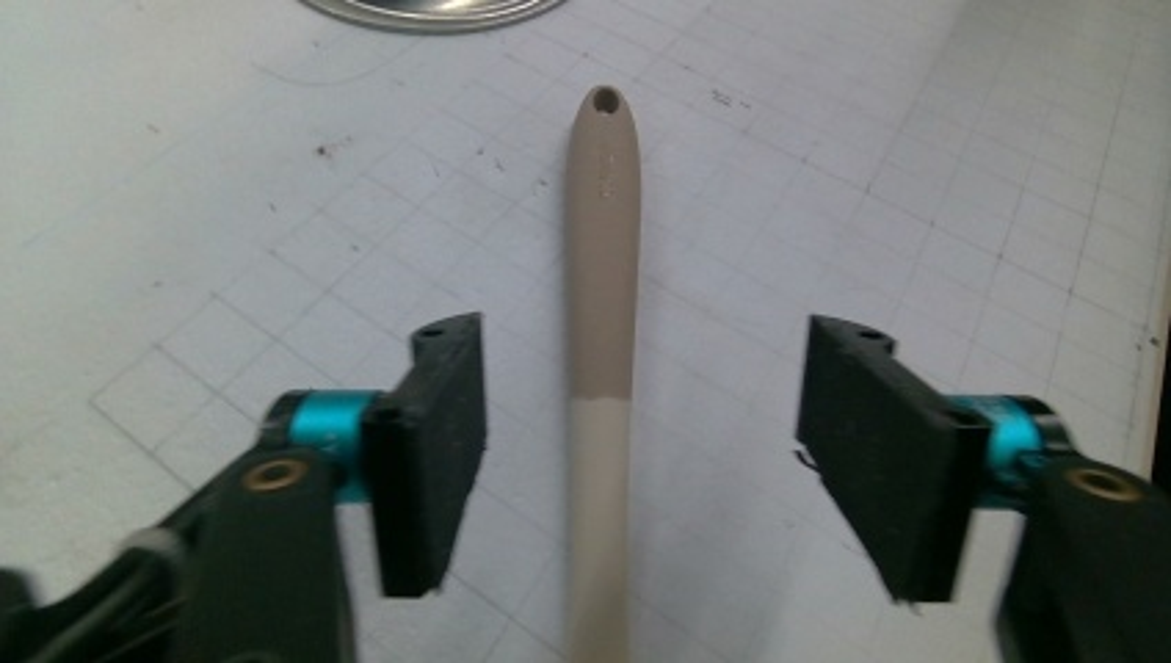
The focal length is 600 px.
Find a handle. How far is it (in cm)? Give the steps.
Pixel: (600, 343)
Edge pixels: (567, 374), (631, 374)
Size in the image = 631 - 567 = 64 px
Actual size ≈ 1.7 cm
Distance from the camera = focal length · actual size / size in the image = 600 · 1.7 / 64 = 15.9 cm
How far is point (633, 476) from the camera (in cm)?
15.3
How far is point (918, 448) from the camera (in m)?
0.069
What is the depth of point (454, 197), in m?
0.195
